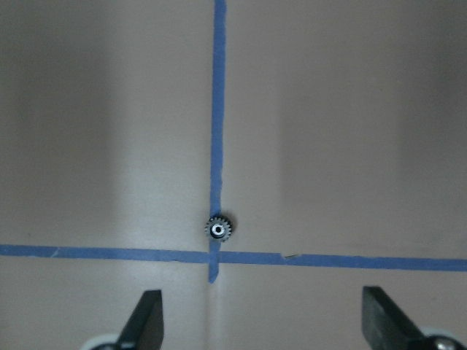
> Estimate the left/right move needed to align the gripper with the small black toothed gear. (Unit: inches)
1.0in to the left
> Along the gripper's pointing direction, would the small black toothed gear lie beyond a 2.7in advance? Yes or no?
Yes
